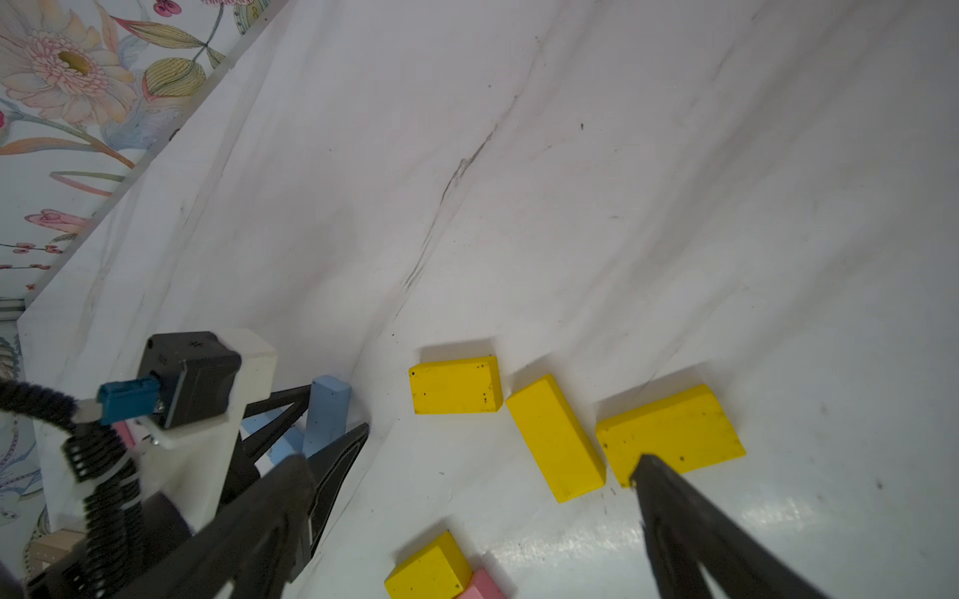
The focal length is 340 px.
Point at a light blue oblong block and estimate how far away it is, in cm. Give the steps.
Position in the image: (331, 392)
Endpoints: (307, 414), (346, 420)
Size in the image = √((346 - 307)² + (420 - 414)²) = 39 px
Actual size ≈ 3.2 cm
Depth = focal length × actual size / size in the image = 340 × 3.2 / 39 = 27.9 cm
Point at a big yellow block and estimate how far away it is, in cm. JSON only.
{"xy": [457, 385], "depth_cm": 21.9}
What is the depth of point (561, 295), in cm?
20.6
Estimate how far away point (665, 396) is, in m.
0.184
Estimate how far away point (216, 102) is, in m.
0.344
